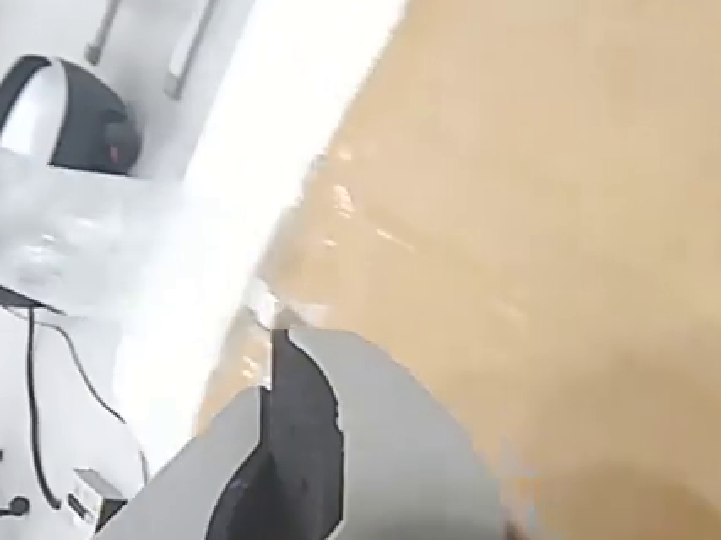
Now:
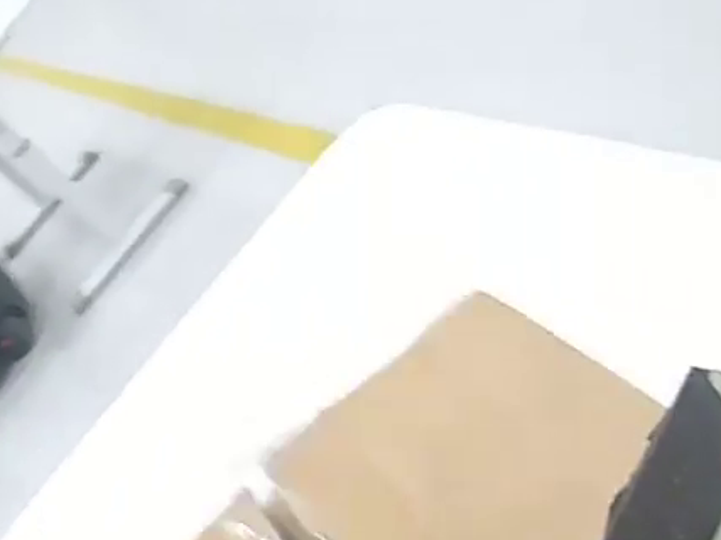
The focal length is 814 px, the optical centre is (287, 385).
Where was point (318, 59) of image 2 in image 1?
out of view
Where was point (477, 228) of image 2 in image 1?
out of view
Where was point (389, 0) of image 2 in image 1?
out of view
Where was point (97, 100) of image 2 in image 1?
out of view
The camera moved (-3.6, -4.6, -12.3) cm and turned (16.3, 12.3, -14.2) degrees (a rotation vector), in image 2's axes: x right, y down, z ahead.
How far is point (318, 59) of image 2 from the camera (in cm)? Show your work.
In image 1: out of view, so can't triangulate
Depth by eye ≈ 221.5 cm
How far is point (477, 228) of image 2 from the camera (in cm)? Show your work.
In image 1: out of view, so can't triangulate
Depth by eye ≈ 59.7 cm
